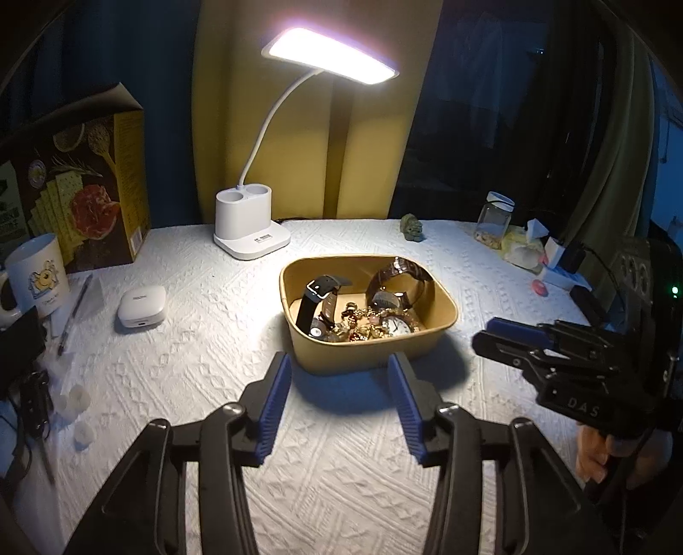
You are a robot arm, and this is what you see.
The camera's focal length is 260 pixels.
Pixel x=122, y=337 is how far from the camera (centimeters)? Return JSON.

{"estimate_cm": 20.2}

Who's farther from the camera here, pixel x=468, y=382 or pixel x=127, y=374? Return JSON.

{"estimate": "pixel x=468, y=382"}

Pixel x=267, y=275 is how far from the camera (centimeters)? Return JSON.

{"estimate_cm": 32.1}

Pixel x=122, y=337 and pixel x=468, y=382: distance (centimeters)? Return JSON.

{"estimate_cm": 36.4}

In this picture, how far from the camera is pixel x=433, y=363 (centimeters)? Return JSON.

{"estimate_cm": 25.2}

